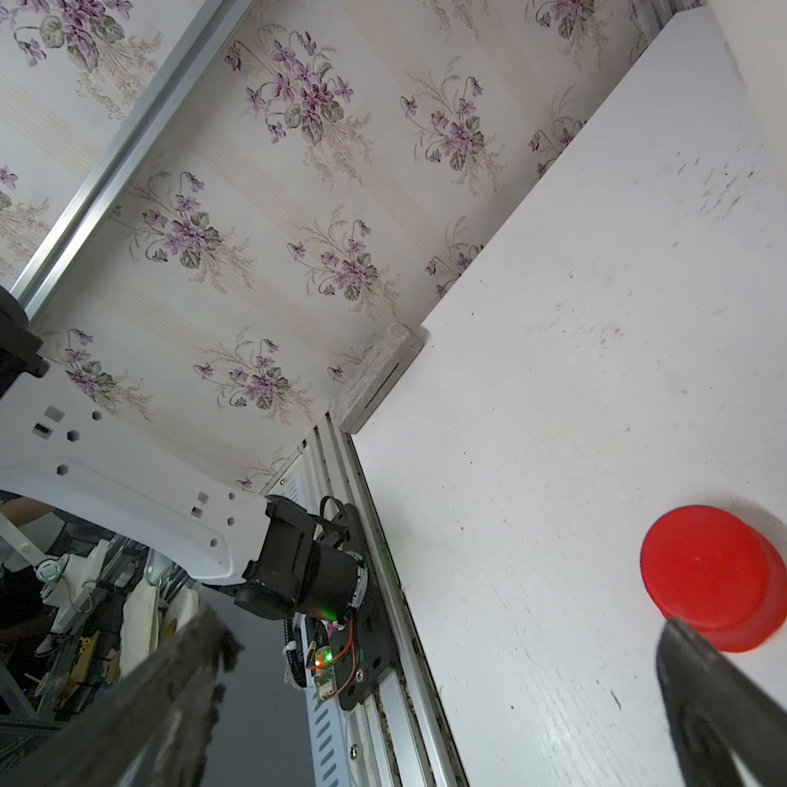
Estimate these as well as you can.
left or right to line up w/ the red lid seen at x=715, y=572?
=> The answer is right.
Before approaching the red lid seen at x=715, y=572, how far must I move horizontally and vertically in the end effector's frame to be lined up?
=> Go 151 millimetres right and 101 millimetres down.
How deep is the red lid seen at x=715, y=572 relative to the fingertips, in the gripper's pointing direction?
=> Estimated 112 millimetres.
